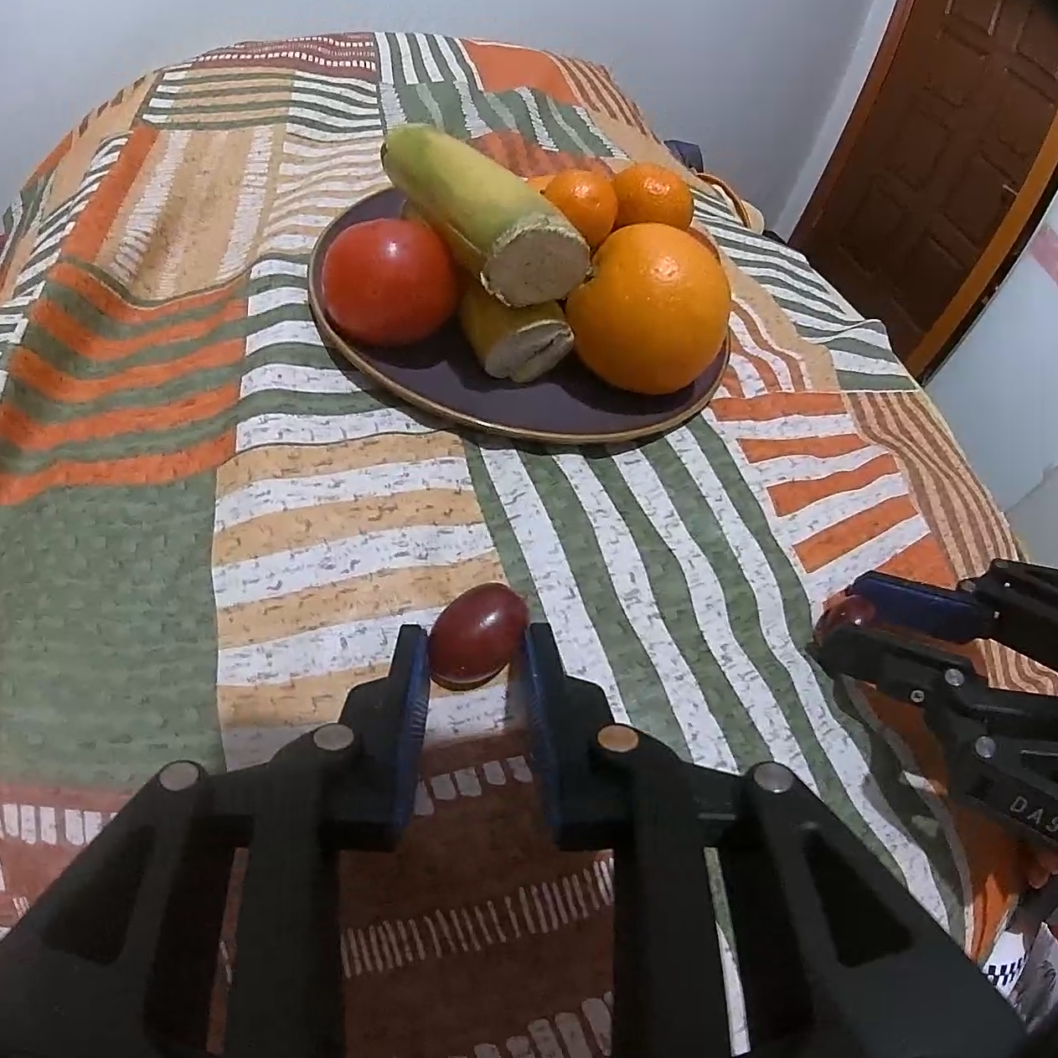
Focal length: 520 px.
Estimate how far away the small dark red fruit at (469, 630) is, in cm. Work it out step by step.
Real size ≈ 2.0 cm
Endpoints: (446, 607), (504, 665)
Size in the image = √((504 − 446)² + (665 − 607)²) = 82 px
Depth = focal length × real size / size in the image = 520 × 2.0 / 82 = 12.7 cm
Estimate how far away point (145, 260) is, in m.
0.199
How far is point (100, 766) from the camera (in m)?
0.093
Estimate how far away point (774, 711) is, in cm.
12.8
